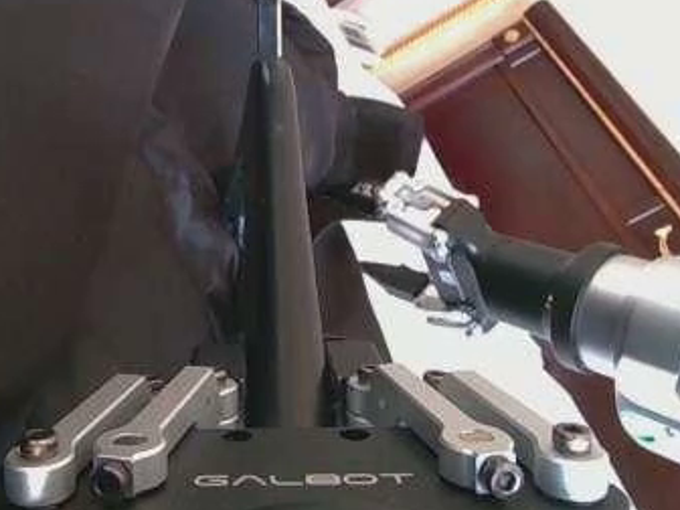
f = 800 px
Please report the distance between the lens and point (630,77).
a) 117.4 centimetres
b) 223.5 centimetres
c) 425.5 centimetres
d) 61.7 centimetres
b
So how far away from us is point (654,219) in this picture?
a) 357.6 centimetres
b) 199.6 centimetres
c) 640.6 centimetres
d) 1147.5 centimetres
b
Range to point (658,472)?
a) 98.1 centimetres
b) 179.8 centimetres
b
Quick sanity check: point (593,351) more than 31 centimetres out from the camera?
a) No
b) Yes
b
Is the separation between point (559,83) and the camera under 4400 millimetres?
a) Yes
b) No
a
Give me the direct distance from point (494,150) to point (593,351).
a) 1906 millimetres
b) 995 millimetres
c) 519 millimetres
a
